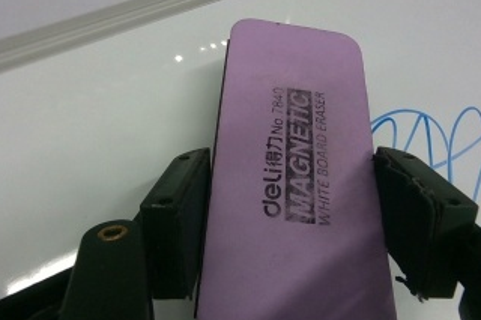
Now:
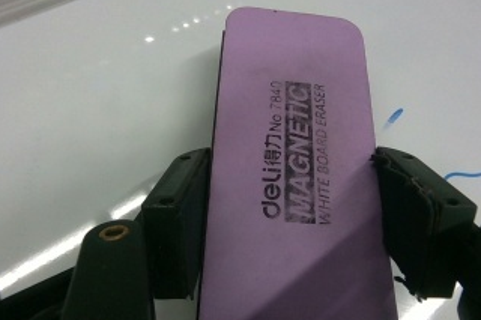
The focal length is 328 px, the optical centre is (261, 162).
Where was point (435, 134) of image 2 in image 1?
out of view
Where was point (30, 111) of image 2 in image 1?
[205, 80]
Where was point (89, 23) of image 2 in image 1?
[244, 15]
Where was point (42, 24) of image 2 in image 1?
[207, 13]
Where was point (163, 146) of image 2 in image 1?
hidden
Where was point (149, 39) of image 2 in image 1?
hidden
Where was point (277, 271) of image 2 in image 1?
moved
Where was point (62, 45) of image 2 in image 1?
[224, 31]
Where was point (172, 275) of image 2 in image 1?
on the gripper
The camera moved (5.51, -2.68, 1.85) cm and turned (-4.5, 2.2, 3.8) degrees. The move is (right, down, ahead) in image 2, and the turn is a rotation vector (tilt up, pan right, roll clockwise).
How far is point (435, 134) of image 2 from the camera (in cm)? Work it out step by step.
In image 1: out of view, so can't triangulate
Depth ~ 14.1 cm
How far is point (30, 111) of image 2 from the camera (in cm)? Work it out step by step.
In image 1: (205, 80)
Lens distortion: small
Without the rotation = (205, 80) rotated by (4.5, -2.2, -3.8) degrees = (184, 56)
Shift in x = 184 - 30 = 154 px
Pixels from centre = 184 - 261 = -77 px
Depth = (focal length * move right - pixels from centre * move ahead) / shift = (328 * 5.51 - (-77) * 1.85) / 154 = (1807.28 - (-142.45)) / 154 = 1949.73 / 154 = 12.7 cm
